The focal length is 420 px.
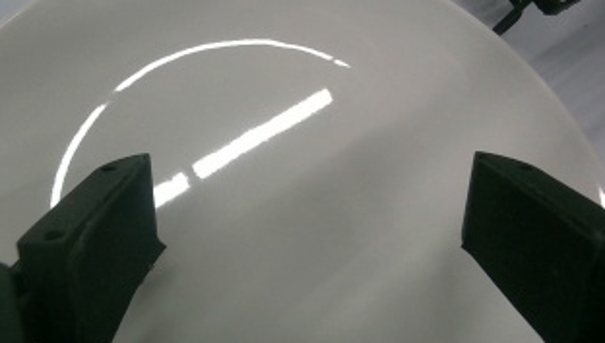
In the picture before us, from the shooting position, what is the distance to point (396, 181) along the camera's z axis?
5.81 inches

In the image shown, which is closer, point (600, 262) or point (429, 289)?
point (600, 262)

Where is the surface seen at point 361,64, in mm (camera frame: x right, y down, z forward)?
(21, -39, 154)

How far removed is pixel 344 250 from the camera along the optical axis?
0.447 feet

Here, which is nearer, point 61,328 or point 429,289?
point 61,328

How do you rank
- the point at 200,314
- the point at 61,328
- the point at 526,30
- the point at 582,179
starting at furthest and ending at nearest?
the point at 526,30
the point at 582,179
the point at 200,314
the point at 61,328

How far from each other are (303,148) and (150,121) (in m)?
0.051

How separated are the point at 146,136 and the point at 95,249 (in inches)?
2.78

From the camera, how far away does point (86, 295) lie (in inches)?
2.53

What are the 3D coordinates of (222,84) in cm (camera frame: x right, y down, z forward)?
(-2.8, -3.0, 14.2)

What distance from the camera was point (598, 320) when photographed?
73 mm

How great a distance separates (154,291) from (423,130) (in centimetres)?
10.4

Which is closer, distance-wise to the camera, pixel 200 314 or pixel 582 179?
pixel 200 314

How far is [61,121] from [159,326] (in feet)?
0.219

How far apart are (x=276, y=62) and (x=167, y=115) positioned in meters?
0.043

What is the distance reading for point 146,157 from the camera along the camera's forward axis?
0.088 metres

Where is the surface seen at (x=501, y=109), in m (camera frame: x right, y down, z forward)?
(0.069, -0.022, 0.152)

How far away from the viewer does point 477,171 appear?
0.097 metres

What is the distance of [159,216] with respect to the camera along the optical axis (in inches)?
4.94

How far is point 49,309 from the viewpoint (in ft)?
0.200

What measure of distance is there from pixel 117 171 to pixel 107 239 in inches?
0.66

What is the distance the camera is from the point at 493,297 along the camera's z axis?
5.50 inches

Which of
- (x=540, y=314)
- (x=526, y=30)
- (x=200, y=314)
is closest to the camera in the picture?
(x=540, y=314)
